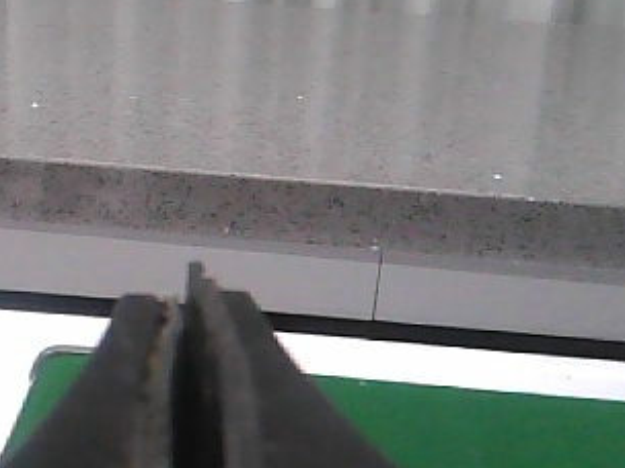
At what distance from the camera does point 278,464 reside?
81mm

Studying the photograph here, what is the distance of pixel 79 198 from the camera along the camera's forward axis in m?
0.568

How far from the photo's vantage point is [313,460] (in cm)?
8.3

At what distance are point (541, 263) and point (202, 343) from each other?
50.7cm

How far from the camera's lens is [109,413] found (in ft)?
0.299

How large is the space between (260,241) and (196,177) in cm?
5.4

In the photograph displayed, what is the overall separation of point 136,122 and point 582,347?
0.301 meters

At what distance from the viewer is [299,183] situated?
56.9 centimetres

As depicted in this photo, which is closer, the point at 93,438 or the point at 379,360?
the point at 93,438

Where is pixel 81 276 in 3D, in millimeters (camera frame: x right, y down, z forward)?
(-137, 26, 594)

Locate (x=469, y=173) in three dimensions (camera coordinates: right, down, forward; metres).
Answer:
(0.091, -0.036, 0.607)

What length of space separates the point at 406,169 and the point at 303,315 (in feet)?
0.347

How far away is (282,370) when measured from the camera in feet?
0.332

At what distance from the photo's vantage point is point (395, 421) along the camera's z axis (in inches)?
15.67

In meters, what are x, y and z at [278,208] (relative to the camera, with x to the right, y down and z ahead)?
(-0.019, -0.014, 0.576)

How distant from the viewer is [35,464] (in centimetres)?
8.1

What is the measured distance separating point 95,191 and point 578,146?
12.39 inches

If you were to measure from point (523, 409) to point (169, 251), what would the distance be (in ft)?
0.796

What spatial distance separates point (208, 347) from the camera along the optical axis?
108 millimetres
